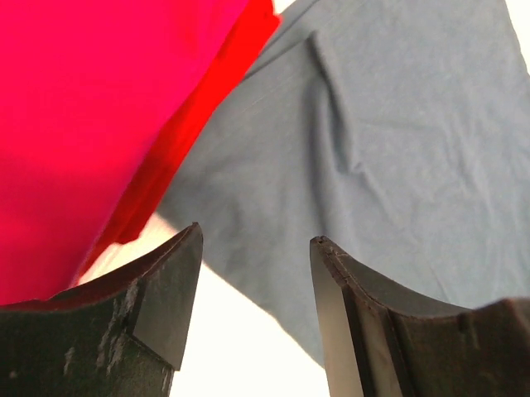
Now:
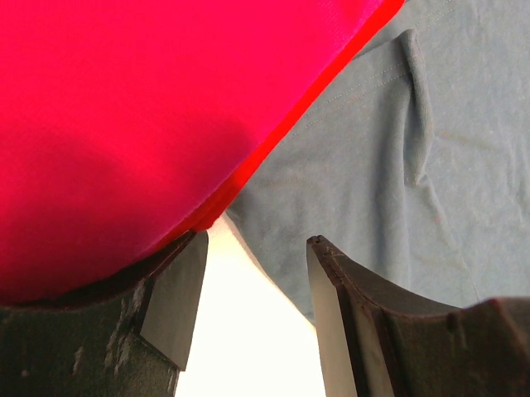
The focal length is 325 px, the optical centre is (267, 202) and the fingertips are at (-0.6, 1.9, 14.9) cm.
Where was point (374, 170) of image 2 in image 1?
[308, 163]
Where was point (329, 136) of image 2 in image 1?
[256, 138]
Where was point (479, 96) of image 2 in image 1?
[404, 80]
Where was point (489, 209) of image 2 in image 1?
[432, 185]
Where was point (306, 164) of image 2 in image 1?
[236, 166]
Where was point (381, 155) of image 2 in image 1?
[312, 147]
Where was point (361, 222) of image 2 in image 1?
[302, 213]
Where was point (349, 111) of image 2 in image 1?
[274, 111]
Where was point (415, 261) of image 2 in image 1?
[363, 244]
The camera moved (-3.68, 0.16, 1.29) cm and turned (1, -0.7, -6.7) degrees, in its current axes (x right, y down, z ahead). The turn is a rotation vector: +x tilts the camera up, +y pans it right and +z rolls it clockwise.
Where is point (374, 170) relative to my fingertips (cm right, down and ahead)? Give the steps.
Match in image 1: (308, 163)
Lens distortion: small
With the camera's turn undone = (308, 163) rotated by (-1, 0.7, 6.7) degrees = (316, 174)
Disparity in x = 316 - 374 = -58 px
Pixels from centre = 316 - 267 = 49 px
Depth = (focal length * move right - pixels from centre * move ahead) / disparity = (325 * (-3.68) - 49 * 1.29) / (-58) = (-1196 - 63.21) / (-58) = -1259.21 / (-58) = 21.7 cm
Right of the camera = (x - centre x) * depth / focal length = (374 - 267) * 21.7 / 325 = 7.1 cm
Down from the camera = (y - centre y) * depth / focal length = (170 - 202) * 21.7 / 325 = -2.1 cm
From the fingertips = (right, down, depth) - fingertips = (7.1, -2.1, 21.7) - (-0.6, 1.9, 14.9) = (7.7, -4.0, 6.8) cm
Between the fingers? no
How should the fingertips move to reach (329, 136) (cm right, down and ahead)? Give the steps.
Match in image 1: (256, 138)
Lens distortion: small
With the camera's turn undone = (256, 138) rotated by (-1, 0.7, 6.7) degrees = (267, 143)
Disparity in x = 267 - 329 = -62 px
Pixels from centre = 267 - 267 = 0 px
Depth = (focal length * move right - pixels from centre * move ahead) / disparity = (325 * (-3.68) - 0 * 1.29) / (-62) = (-1196 - 0) / (-62) = -1196 / (-62) = 19.3 cm
Right of the camera = (x - centre x) * depth / focal length = (329 - 267) * 19.3 / 325 = 3.7 cm
Down from the camera = (y - centre y) * depth / focal length = (136 - 202) * 19.3 / 325 = -3.9 cm
From the fingertips = (right, down, depth) - fingertips = (3.7, -3.9, 19.3) - (-0.6, 1.9, 14.9) = (4.3, -5.8, 4.4) cm
Between the fingers? no
